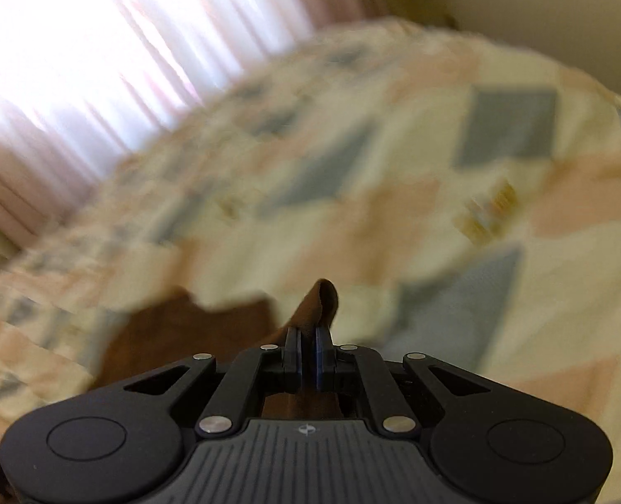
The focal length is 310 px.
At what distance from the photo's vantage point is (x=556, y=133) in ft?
0.89

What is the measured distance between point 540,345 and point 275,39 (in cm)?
168.8

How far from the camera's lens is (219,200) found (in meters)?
0.49

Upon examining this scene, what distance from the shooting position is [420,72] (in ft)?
1.26

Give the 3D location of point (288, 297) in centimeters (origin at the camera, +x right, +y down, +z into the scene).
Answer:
(-2.3, 4.6, 31.4)

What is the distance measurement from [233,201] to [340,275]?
10.01 inches

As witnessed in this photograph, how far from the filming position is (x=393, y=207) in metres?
0.33

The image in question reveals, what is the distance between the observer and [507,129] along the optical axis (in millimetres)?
294

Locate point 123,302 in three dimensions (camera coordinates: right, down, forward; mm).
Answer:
(-304, 79, 433)

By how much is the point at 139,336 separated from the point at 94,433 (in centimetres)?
36.6

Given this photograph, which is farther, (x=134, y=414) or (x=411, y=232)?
(x=411, y=232)

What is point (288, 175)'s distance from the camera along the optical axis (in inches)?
17.64

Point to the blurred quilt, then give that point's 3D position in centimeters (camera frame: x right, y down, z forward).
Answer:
(435, 182), at (13.8, -7.8, 31.8)

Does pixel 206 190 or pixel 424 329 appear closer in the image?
pixel 424 329

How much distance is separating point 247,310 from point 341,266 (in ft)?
0.36

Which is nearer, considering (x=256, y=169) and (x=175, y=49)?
(x=256, y=169)

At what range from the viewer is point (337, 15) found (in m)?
1.32

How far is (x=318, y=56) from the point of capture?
30.14 inches

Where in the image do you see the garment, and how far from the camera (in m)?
(186,335), 0.336 m
